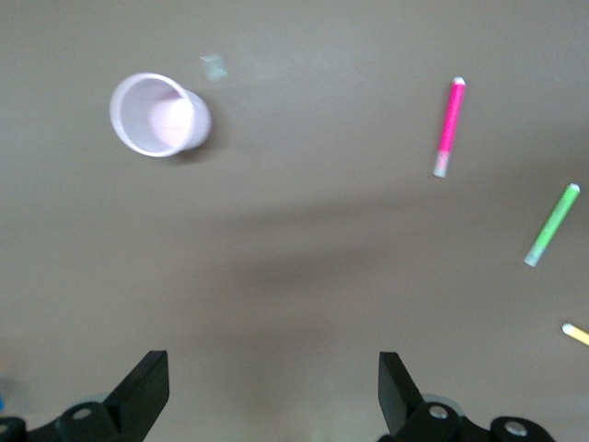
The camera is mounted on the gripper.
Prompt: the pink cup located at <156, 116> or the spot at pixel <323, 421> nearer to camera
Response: the pink cup located at <156, 116>

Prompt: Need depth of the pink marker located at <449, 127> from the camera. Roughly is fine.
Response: roughly 48 cm

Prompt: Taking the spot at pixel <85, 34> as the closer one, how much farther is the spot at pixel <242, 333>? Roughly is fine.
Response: roughly 12 cm

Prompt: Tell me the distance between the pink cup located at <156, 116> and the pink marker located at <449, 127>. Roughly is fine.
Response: roughly 39 cm

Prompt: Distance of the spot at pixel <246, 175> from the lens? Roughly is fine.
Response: roughly 50 cm

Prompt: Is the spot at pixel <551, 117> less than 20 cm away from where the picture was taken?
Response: nope

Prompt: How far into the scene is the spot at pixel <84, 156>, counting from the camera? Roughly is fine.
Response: roughly 49 cm

